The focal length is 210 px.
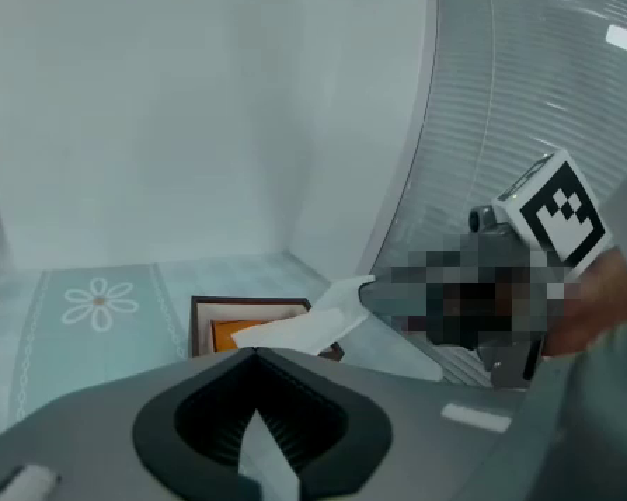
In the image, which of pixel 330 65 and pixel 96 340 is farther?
pixel 330 65

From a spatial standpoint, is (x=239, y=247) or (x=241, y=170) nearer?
(x=241, y=170)

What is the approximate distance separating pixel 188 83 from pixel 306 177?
0.451 metres

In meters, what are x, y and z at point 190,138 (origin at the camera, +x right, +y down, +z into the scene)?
(-0.264, -0.257, 0.385)

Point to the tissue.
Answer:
[303, 329]

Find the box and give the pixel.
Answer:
(234, 312)

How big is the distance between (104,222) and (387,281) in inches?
20.79

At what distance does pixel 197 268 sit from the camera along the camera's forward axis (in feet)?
1.618

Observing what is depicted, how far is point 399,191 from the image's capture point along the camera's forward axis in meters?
0.558

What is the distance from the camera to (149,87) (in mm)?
274

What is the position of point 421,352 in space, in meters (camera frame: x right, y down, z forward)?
(0.280, 0.252, 0.500)

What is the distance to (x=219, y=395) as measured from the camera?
0.210 feet

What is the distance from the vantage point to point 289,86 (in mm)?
506

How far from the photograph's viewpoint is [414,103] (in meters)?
0.498

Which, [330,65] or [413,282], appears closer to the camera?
[413,282]

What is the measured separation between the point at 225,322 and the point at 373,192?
506mm

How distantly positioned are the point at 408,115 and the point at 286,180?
0.395 metres

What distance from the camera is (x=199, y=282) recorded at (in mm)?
450

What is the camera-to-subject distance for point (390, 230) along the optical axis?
1.946ft
